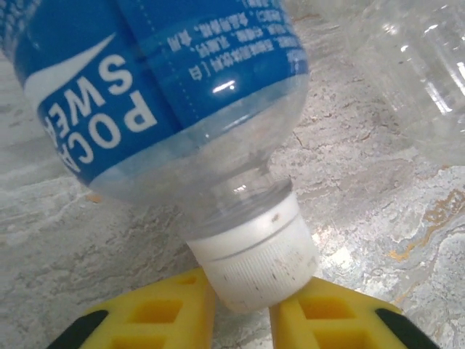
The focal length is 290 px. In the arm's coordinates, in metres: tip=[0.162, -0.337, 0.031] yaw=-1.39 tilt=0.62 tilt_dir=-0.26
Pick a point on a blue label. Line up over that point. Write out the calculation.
Blue label: pixel (167, 65)
Spot straight below the gripper: (240, 282)
Gap right in the picture: about -0.027 m
Gap up in the picture: about 0.049 m
Picture right, in the arm's axes = (cos(yaw), sin(yaw)) = (cos(-1.39), sin(-1.39)) = (0.180, -0.984)
Picture up, in the arm's axes = (-sin(yaw), cos(yaw)) = (0.984, 0.180)
Move = gap right * picture right + gap up * picture up = -0.027 * (0.180, -0.984) + 0.049 * (0.984, 0.180) = (0.043, 0.035) m
New position = tip + move = (0.162, -0.337) + (0.043, 0.035) = (0.205, -0.302) m
Distance to move = sqrt(0.043^2 + 0.035^2) = 0.055 m
Lined up to begin with (within 0.02 m)? 0.055 >= 0.02, so no
